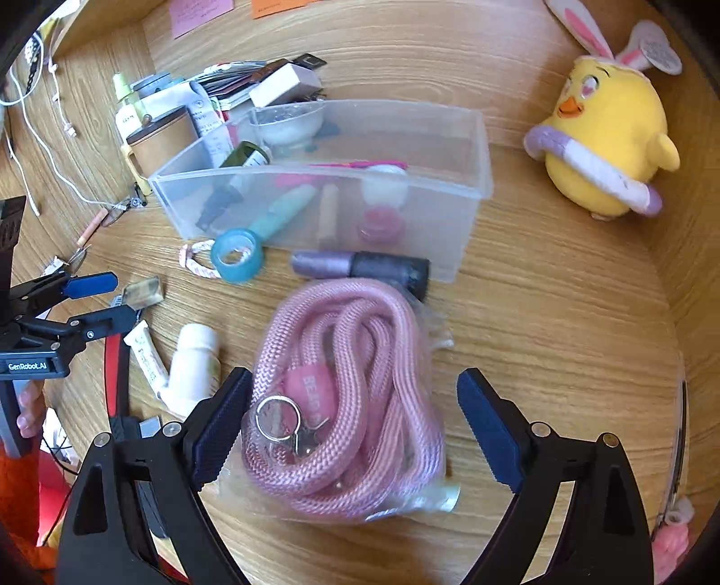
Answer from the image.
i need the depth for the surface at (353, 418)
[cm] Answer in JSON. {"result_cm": 9.5}
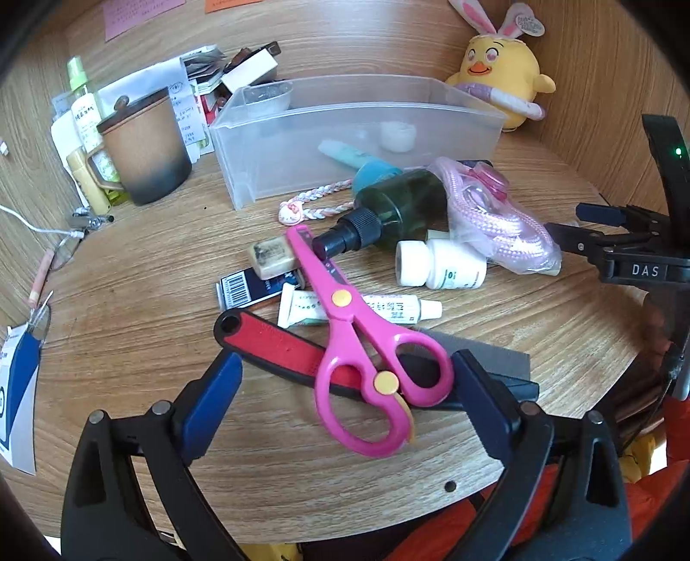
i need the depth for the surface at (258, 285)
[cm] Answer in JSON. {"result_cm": 14.9}
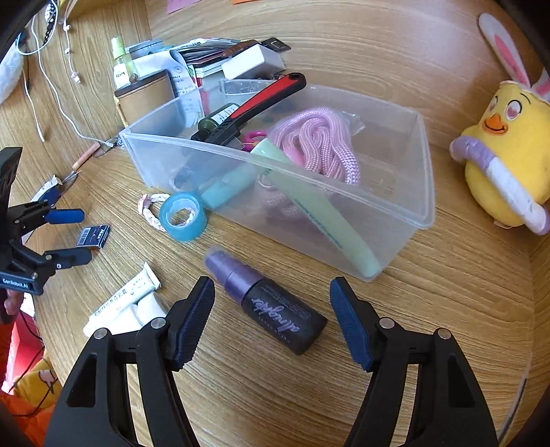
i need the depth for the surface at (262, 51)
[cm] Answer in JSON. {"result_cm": 22.1}
